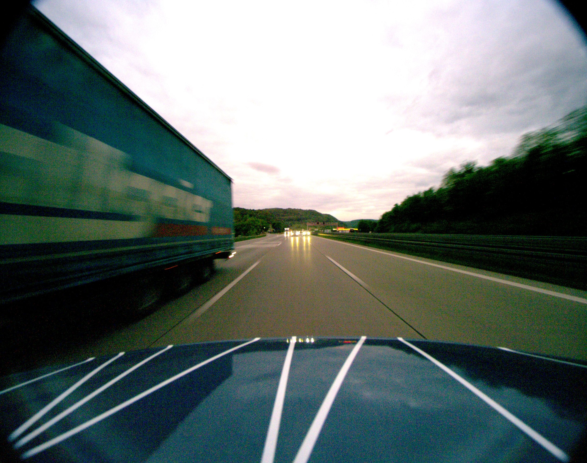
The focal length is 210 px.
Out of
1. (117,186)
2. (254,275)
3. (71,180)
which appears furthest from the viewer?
(254,275)

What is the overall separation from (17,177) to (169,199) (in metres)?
2.58

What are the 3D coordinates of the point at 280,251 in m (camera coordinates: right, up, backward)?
(-1.17, -1.46, -16.58)

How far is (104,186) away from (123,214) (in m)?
0.51

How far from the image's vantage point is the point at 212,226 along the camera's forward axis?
7.03m

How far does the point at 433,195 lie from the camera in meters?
64.7

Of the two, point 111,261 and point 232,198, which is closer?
point 111,261

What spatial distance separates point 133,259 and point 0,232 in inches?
64.7

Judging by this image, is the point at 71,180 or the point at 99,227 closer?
the point at 71,180

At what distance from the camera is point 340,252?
14.6 m

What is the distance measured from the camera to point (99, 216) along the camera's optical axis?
294 centimetres

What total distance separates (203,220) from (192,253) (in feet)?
4.09

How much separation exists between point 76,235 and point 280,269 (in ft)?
22.9

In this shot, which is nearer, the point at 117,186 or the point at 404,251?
the point at 117,186

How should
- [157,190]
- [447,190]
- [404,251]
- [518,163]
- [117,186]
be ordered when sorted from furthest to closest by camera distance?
[447,190], [518,163], [404,251], [157,190], [117,186]

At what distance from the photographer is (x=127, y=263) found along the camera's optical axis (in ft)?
11.1

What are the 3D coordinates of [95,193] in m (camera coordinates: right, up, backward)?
(-2.79, 0.56, -2.90)

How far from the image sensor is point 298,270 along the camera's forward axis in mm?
8598

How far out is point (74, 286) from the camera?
2.59 m

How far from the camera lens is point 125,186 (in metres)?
3.43

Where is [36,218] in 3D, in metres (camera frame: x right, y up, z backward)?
(-2.79, 0.16, -2.22)

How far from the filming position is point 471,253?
8220 millimetres

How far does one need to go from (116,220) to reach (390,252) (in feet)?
46.6
